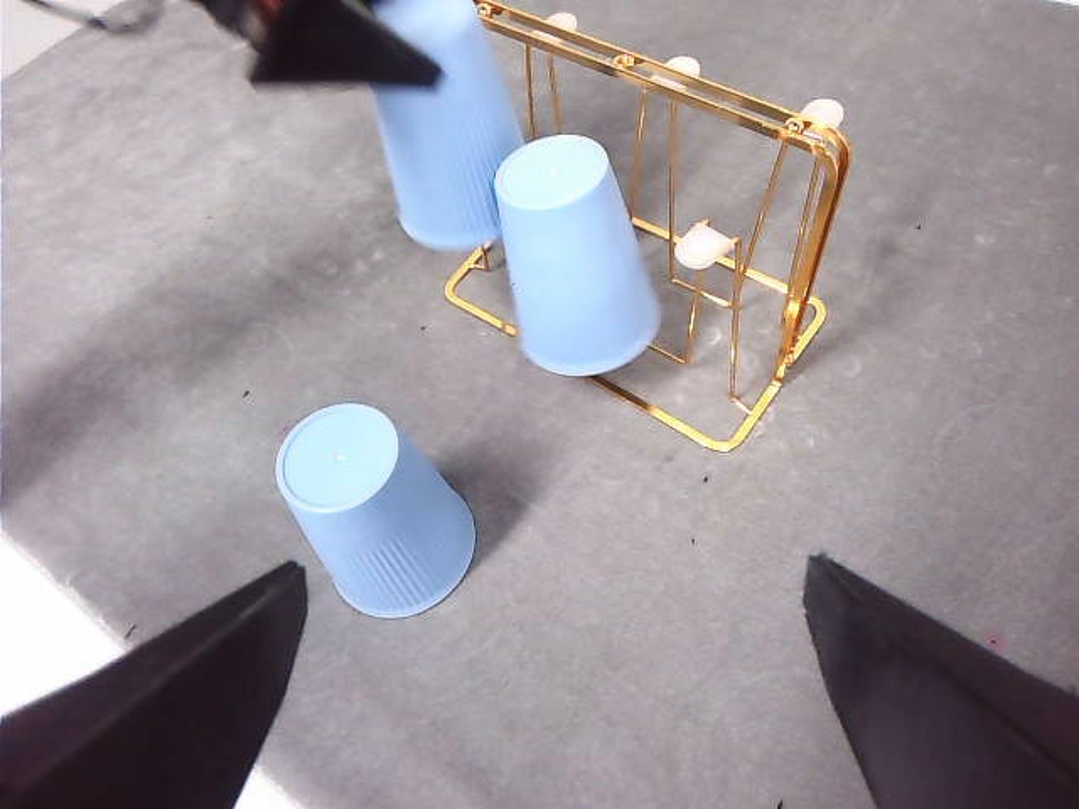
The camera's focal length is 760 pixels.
Check whether the width of the blue ribbed cup seen at (388, 526) is under 4.5 centimetres. Reply YES or NO.
NO
please estimate depth for the blue ribbed cup seen at (388, 526)
Measure in centimeters. No need to be exact. Write numbers in words.
Thirty-five centimetres
